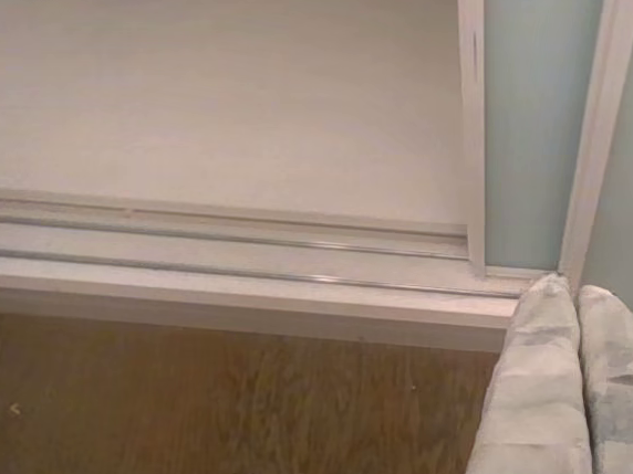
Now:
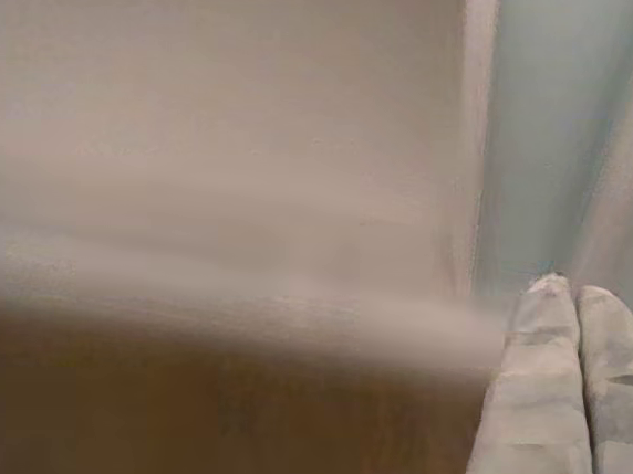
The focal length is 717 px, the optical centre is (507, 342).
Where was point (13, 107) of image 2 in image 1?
[34, 123]
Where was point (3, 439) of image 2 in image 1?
[45, 429]
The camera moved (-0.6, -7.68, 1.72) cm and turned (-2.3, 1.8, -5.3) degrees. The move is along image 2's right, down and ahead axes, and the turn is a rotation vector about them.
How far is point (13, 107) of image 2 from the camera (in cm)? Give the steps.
Same point in image 1: (34, 123)
Lens distortion: too large to triangulate
Depth: about 74.2 cm
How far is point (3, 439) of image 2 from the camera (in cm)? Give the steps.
Same point in image 1: (45, 429)
Lens distortion: too large to triangulate
Depth: about 66.9 cm
